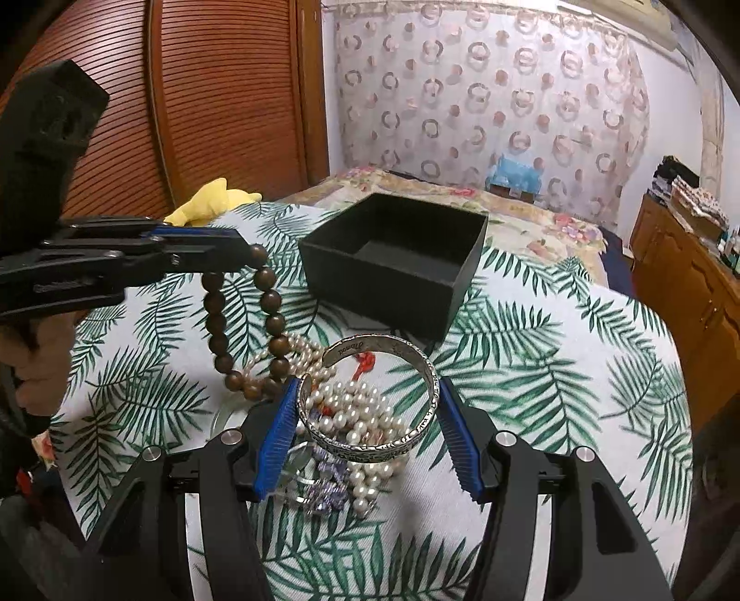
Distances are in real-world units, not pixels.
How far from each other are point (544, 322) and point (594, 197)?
1938 millimetres

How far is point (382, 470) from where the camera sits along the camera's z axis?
0.463 feet

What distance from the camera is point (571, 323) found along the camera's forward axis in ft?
0.709

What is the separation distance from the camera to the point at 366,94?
5.580 feet

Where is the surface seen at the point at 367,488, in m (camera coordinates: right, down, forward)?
(-0.001, 0.093, 0.130)

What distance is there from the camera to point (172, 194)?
748 mm

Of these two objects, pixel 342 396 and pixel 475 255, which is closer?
pixel 342 396

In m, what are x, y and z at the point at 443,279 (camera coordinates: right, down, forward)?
(0.072, -0.031, 0.266)

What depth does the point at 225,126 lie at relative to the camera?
81.2cm

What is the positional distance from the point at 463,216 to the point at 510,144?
1.850m

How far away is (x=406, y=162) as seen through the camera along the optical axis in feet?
6.391

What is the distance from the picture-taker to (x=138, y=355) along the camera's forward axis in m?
0.208

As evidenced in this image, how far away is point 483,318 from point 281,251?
0.234 metres

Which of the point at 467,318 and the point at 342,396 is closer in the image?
the point at 342,396

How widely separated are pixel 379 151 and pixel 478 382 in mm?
2227

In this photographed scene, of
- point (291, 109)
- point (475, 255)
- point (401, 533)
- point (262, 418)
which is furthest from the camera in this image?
point (291, 109)

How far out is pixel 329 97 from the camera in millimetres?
1828
